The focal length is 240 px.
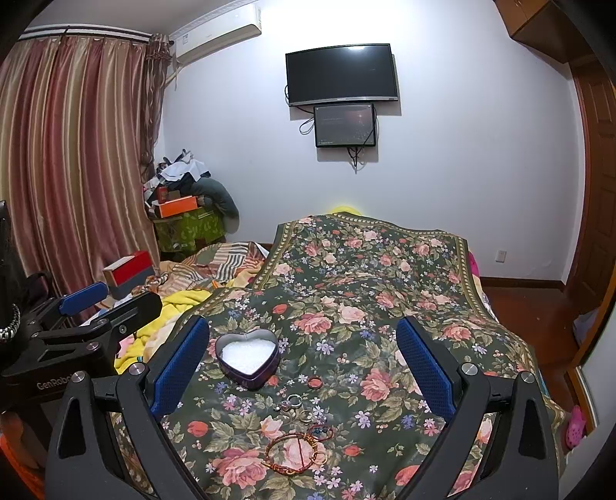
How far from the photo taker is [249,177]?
174.7 cm

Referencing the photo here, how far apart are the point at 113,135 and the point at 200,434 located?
209.8cm

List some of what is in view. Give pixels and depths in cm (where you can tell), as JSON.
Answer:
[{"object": "red-gold bracelet", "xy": [297, 452]}, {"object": "purple heart-shaped tin", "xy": [248, 359], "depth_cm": 32.8}, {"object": "small red ring", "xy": [314, 381]}]

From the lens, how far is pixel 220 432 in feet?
0.725

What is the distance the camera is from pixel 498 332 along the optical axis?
32.0cm

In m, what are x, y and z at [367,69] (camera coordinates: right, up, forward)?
(0.427, 1.176, 1.132)

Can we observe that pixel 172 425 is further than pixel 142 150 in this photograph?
No

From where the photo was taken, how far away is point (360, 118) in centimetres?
127.6

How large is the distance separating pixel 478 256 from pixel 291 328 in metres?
1.678

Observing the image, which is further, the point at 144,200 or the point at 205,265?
the point at 144,200

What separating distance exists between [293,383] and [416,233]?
76.6 cm

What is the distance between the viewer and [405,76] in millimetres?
1116

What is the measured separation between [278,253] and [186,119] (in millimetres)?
1789

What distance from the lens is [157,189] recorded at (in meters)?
1.565

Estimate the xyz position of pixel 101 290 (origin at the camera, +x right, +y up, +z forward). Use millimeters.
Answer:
(-191, -34, 168)

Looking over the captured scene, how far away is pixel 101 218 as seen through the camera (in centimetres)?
131.4

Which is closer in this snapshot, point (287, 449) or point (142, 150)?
point (287, 449)

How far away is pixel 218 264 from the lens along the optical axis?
113.8cm
